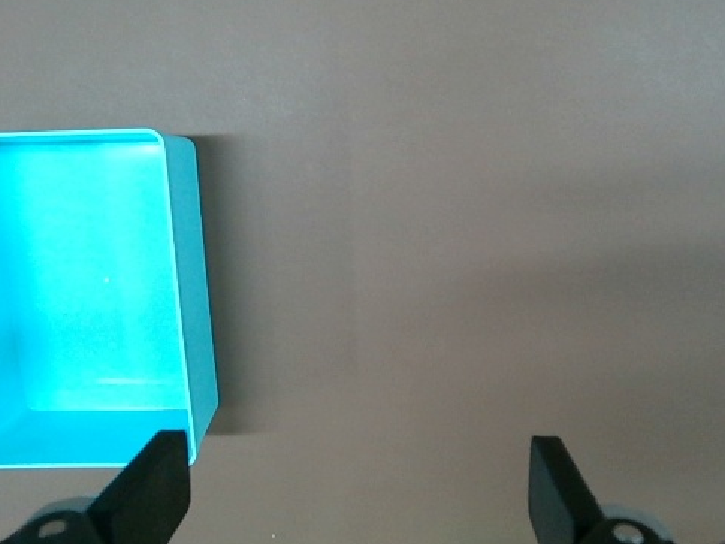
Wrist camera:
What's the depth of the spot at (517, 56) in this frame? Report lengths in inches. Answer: approx. 21.9 inches
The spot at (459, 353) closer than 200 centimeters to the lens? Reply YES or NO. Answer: YES
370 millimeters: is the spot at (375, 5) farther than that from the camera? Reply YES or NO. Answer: YES
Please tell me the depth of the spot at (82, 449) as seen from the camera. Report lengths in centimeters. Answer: approx. 61.9 centimeters
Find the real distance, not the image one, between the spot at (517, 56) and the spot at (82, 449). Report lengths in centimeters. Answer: approx. 59.6 centimeters
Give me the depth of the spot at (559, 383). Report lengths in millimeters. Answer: approx. 634 millimeters
